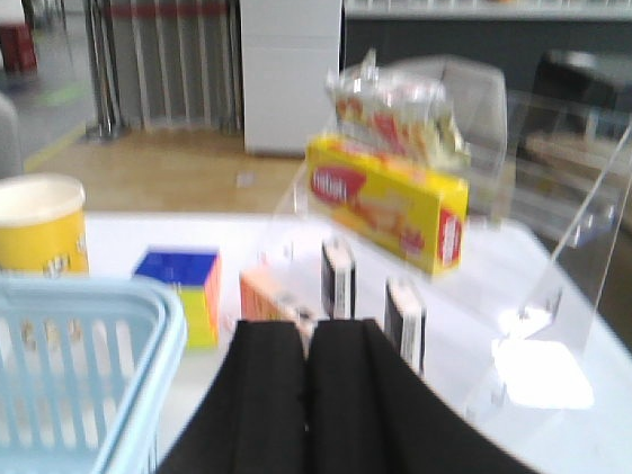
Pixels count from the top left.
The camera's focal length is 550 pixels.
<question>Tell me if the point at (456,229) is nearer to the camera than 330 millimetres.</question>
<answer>Nope.</answer>
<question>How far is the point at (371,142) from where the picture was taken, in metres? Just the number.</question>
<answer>0.583</answer>
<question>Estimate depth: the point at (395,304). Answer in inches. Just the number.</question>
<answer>18.7</answer>
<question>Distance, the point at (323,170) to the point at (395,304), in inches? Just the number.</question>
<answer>7.5</answer>
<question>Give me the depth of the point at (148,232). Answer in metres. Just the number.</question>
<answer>0.907</answer>
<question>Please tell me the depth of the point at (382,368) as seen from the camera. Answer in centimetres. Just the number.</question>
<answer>9.4</answer>
